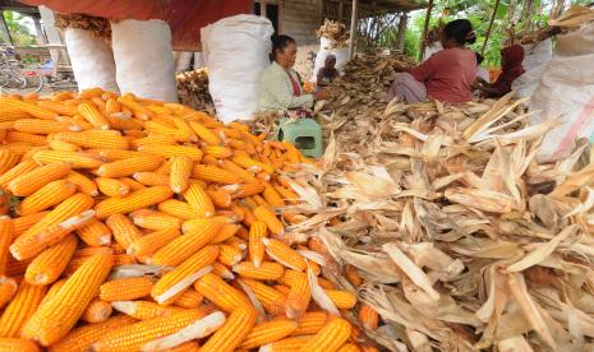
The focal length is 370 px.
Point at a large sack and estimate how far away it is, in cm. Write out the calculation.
Position in the image: (236, 63)
Edge pixels: (231, 120), (242, 15)
Apparent span = sqrt((242 - 231)^2 + (120 - 15)^2) = 106 px
Real span ≈ 87.8 cm
Depth = focal length * real span / apparent span = 370 * 87.8 / 106 = 306.5 cm
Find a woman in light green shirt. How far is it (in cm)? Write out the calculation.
Position in the image: (285, 79)
Edge pixels: (277, 36), (289, 109)
Apparent span = sqrt((289 - 277)^2 + (109 - 36)^2) = 74 px
Real span ≈ 60.0 cm
Depth = focal length * real span / apparent span = 370 * 60.0 / 74 = 300.0 cm
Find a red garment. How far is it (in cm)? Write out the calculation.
Position in the image: (449, 75)
Edge pixels: (415, 78), (475, 72)
Apparent span = sqrt((475 - 415)^2 + (78 - 72)^2) = 60 px
Real span ≈ 44.8 cm
Depth = focal length * real span / apparent span = 370 * 44.8 / 60 = 276.3 cm
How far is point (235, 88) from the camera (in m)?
3.153
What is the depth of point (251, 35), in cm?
300.0
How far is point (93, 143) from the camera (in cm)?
159.5
